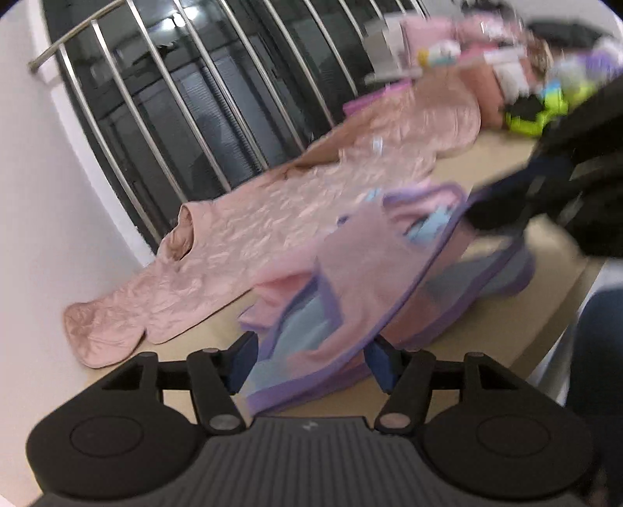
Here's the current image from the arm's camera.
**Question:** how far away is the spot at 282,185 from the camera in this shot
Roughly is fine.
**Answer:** 78 cm.

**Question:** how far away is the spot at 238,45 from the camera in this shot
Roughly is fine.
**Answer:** 77 cm.

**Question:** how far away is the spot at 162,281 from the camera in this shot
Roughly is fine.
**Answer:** 46 cm.

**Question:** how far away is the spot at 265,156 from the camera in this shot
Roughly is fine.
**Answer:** 92 cm.

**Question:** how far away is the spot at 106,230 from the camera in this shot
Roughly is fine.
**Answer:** 74 cm.

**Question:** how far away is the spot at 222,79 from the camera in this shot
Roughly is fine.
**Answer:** 72 cm.

